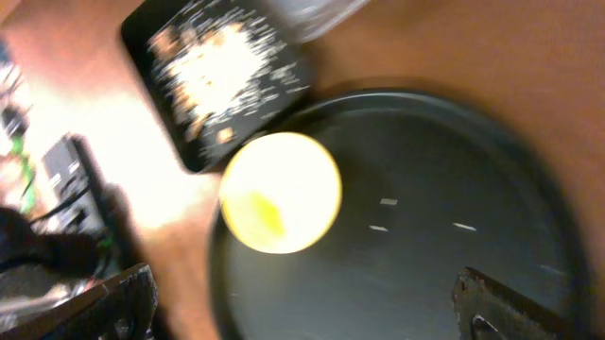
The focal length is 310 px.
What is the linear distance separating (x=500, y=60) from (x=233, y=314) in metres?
0.398

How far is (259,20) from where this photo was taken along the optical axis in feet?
1.331

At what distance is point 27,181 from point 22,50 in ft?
0.862

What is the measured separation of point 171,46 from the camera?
0.442 metres

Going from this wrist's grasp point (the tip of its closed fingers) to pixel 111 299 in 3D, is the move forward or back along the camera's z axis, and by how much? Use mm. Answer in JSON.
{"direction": "back", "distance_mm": 20}

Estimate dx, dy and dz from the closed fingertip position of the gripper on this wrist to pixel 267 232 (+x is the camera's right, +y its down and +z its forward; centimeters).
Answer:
(-3.5, 3.3, 23.2)

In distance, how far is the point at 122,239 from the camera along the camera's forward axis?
41.4 cm

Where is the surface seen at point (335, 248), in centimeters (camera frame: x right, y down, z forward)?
(3.8, 8.5, 32.8)

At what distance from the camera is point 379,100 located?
1.083ft

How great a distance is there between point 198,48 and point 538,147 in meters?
0.418

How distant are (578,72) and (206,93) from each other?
1.331 feet

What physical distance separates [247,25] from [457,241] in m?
0.363

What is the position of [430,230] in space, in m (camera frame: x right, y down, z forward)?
(0.129, 0.061, 0.301)

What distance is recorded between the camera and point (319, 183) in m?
0.318

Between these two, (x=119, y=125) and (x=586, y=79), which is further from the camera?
(x=119, y=125)

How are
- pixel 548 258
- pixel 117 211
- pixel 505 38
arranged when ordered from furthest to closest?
pixel 117 211, pixel 505 38, pixel 548 258

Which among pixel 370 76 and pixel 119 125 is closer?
pixel 370 76

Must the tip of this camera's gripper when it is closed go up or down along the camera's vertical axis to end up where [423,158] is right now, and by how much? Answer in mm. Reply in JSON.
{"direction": "up", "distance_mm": 46}

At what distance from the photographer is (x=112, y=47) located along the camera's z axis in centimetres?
49.3

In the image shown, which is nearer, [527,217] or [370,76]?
[527,217]

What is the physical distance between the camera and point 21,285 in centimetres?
29.8

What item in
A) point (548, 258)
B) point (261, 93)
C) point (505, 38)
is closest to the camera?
point (548, 258)

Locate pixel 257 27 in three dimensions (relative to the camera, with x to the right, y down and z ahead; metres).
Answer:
(-0.056, -0.187, 0.405)

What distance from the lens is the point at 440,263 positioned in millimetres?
294

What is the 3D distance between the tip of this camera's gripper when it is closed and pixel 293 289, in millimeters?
259

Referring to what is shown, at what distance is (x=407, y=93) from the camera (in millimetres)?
315

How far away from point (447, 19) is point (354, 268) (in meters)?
0.288
